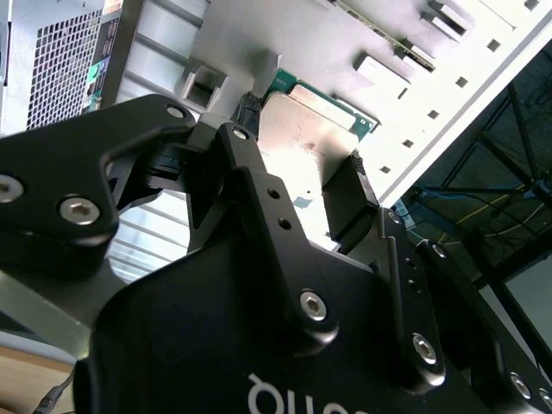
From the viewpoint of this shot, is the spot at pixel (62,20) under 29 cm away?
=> yes
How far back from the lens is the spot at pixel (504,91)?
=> About 113.5 cm.
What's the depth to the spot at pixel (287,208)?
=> I'd estimate 8.9 cm.
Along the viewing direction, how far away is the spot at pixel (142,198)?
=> About 10.4 cm from the camera.
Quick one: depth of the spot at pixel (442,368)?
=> Looks like 7.3 cm.
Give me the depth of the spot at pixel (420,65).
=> Its depth is about 30.5 cm.
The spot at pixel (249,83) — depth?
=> I'd estimate 34.2 cm.
